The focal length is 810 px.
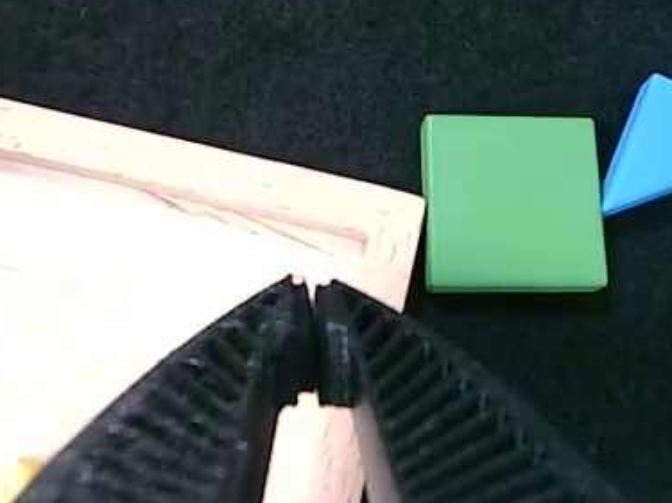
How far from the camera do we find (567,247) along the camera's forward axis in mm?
159

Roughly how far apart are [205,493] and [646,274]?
0.373ft

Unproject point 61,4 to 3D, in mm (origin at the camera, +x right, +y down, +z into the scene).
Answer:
(-59, -53, 176)

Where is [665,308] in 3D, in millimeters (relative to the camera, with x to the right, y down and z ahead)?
(68, 12, 167)

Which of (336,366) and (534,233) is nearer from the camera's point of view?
(336,366)

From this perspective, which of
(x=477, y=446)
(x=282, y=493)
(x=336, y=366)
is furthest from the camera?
(x=282, y=493)

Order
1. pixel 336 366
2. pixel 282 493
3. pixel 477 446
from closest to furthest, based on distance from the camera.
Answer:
pixel 477 446
pixel 336 366
pixel 282 493

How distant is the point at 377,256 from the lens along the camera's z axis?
0.16 metres

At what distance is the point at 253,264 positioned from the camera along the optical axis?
16.4 centimetres

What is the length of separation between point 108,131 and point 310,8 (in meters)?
0.05

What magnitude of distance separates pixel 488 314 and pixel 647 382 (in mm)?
35

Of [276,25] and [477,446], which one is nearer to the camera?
[477,446]

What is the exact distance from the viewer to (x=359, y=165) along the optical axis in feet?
0.56

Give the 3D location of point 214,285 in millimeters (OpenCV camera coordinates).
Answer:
(-24, 7, 163)

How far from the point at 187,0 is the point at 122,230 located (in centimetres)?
5.3

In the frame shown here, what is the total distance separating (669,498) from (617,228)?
5.4 centimetres

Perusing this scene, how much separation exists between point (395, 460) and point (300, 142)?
0.300ft

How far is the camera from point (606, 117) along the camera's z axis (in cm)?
17.4

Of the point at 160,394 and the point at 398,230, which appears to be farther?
the point at 398,230

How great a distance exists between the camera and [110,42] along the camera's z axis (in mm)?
174

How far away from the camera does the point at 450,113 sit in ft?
0.57

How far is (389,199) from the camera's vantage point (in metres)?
0.16

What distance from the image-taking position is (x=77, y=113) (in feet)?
0.56
